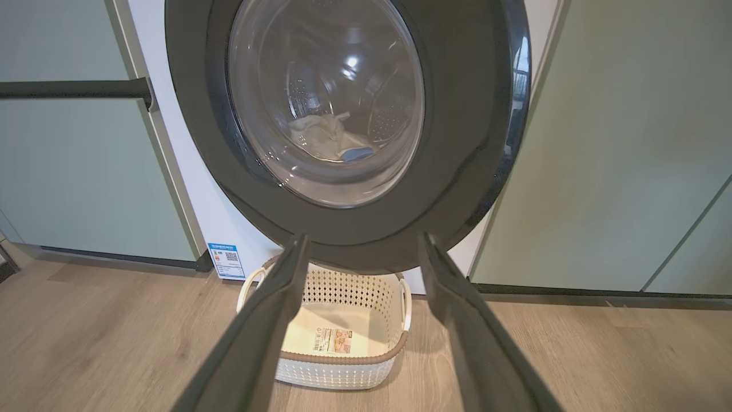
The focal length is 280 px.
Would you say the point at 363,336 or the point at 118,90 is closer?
the point at 118,90

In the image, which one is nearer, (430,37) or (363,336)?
(430,37)

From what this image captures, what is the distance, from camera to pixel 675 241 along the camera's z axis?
0.53 metres

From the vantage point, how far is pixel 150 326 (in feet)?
1.99

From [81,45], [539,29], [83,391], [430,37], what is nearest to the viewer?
[430,37]

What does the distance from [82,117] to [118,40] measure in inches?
6.84

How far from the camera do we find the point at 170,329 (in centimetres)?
60.4

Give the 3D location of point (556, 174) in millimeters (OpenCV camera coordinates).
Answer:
(319, -42, 459)

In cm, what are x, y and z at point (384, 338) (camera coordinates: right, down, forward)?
(4.0, 28.7, 57.9)

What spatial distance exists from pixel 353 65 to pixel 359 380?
492mm

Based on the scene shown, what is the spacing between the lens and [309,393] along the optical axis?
0.49 metres

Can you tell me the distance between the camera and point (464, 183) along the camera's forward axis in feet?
0.94

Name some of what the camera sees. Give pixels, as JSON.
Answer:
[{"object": "clothes", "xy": [321, 132]}]

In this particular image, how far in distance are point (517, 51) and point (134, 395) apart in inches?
30.41

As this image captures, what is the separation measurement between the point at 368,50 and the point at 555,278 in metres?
0.59

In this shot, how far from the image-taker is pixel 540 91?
1.279 feet

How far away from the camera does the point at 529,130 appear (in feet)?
1.38

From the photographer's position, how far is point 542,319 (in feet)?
2.08
